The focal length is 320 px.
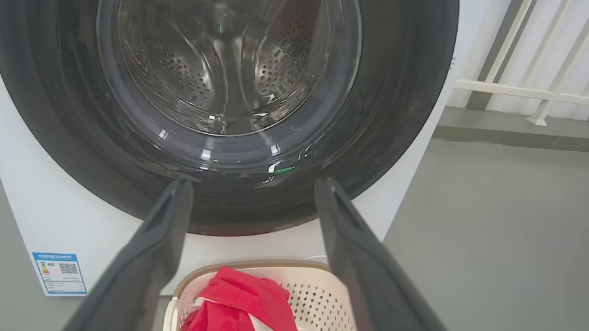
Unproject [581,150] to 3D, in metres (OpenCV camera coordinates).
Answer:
(1.212, -0.065, 1.454)

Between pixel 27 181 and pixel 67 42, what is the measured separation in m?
0.224

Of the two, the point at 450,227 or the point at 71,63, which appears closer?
the point at 71,63

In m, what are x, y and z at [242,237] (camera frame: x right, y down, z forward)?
(-0.085, 0.118, 0.526)

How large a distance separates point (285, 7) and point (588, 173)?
1484 mm

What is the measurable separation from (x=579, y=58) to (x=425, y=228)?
119.3 centimetres

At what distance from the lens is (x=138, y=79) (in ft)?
1.248

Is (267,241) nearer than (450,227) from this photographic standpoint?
Yes

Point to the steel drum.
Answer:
(227, 59)

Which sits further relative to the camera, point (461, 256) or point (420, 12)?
point (461, 256)

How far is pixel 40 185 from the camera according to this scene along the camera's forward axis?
402 millimetres

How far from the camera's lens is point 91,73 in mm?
330

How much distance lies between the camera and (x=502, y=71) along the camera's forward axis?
146.9cm

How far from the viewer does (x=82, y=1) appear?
0.287 m

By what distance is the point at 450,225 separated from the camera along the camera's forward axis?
0.964 meters

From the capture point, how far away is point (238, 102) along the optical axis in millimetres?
438

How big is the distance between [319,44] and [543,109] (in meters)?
1.613

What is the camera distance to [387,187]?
20.64 inches
